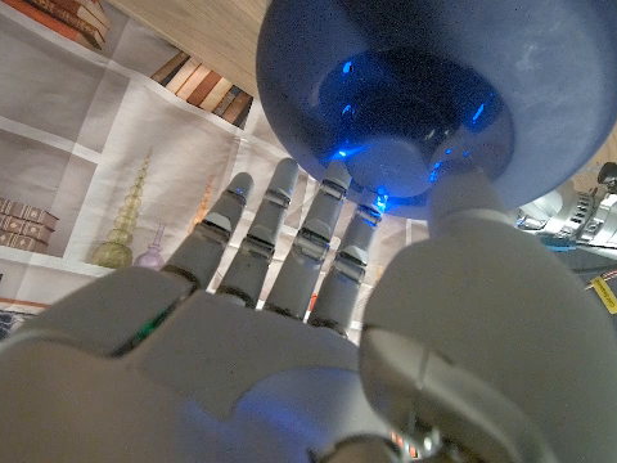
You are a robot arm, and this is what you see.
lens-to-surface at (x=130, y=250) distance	48.4 centimetres
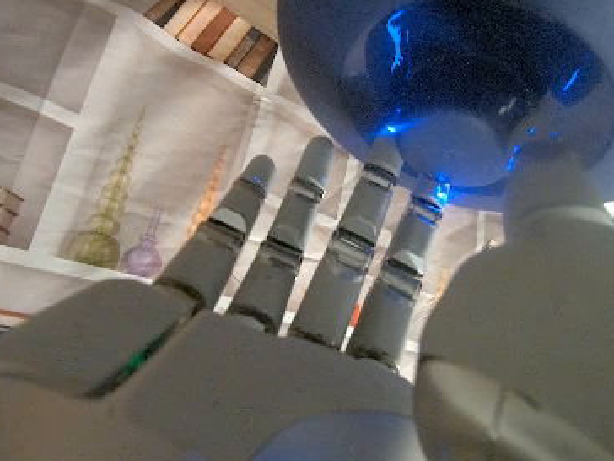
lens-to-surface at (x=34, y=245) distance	48.1 centimetres
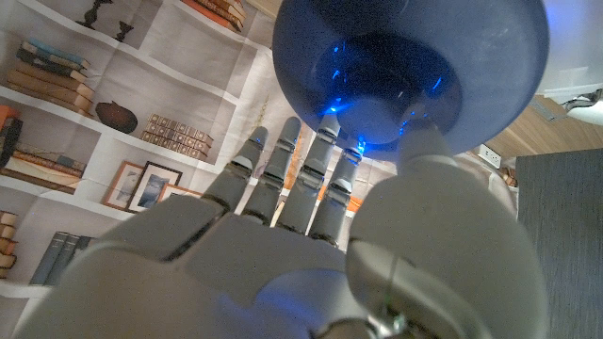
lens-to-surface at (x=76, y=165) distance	41.3 centimetres
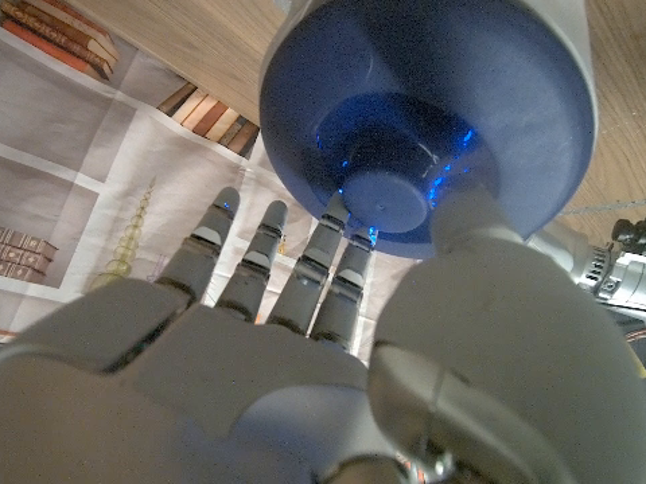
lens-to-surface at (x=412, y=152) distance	11.9 centimetres
